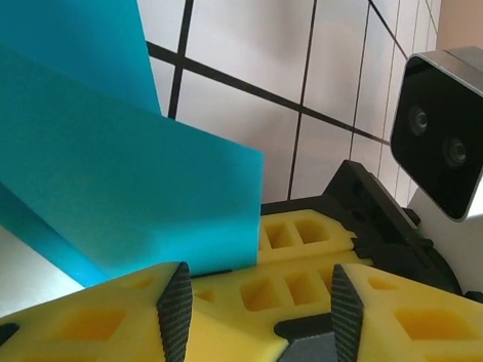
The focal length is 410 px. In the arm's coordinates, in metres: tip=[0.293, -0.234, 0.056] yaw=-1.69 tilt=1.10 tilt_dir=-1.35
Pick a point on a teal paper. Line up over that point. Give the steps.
Teal paper: pixel (128, 188)
Where the gripper would land: (116, 240)
Gap right in the picture ≈ -0.011 m, ignoring height (the point only appears right of the landing spot because of the viewpoint)
Gap up in the picture ≈ 0.021 m
Picture right, in the arm's axes = (cos(yaw), sin(yaw)) = (cos(-1.69), sin(-1.69)) = (-0.119, -0.993)
Picture up, in the arm's axes = (-sin(yaw), cos(yaw)) = (0.993, -0.119)
Move = gap right × picture right + gap up × picture up = -0.011 × (-0.119, -0.993) + 0.021 × (0.993, -0.119) = (0.022, 0.008) m
Goal = tip + move = (0.293, -0.234) + (0.022, 0.008) = (0.315, -0.226) m
Length of the move = √(0.022² + 0.008²) = 0.023 m
Lined up to begin with (within 0.02 m)? 0.023 ≥ 0.02, so no
